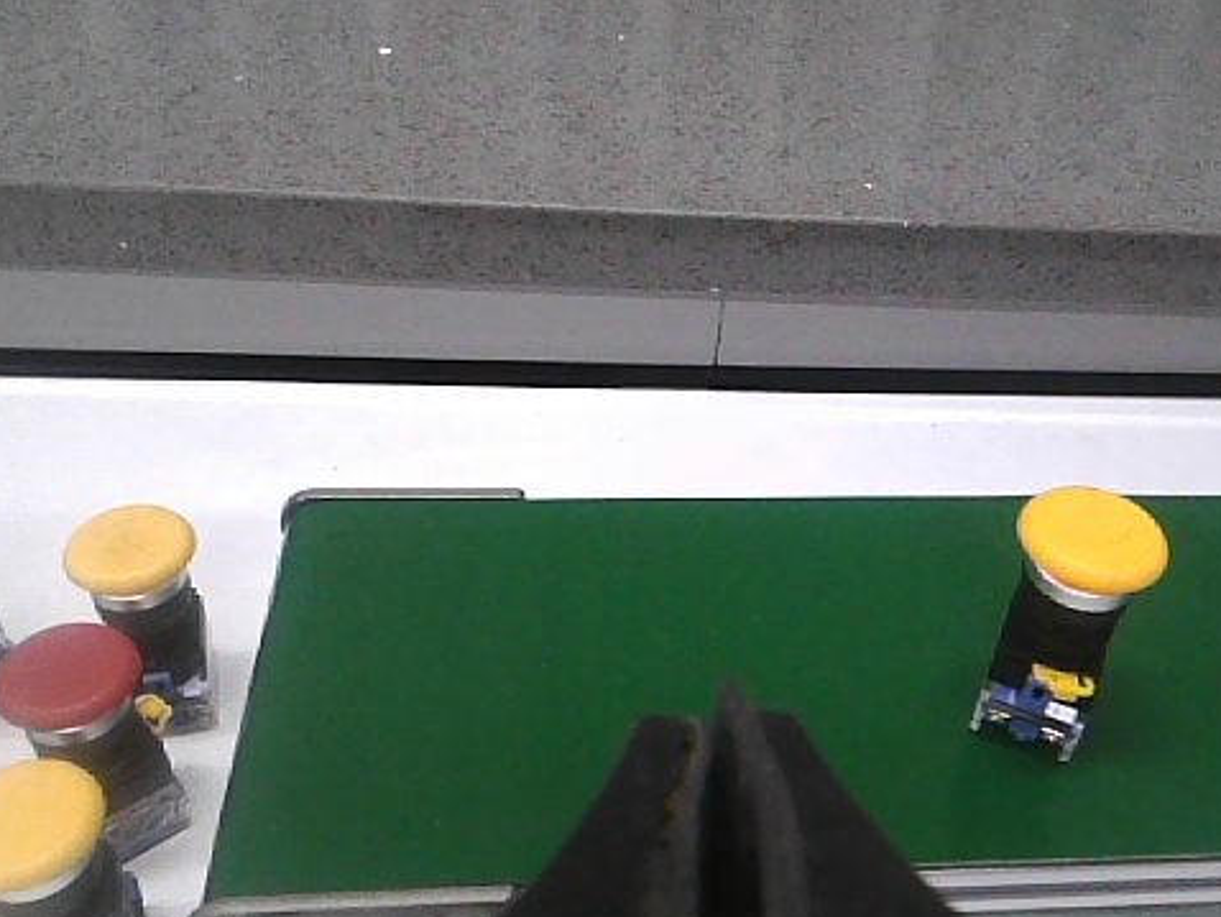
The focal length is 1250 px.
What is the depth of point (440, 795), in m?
0.337
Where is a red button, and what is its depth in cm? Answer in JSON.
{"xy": [67, 678], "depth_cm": 35.0}
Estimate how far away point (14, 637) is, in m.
0.452
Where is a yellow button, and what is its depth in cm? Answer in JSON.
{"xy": [1089, 537], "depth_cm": 32.5}
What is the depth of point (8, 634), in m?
0.453
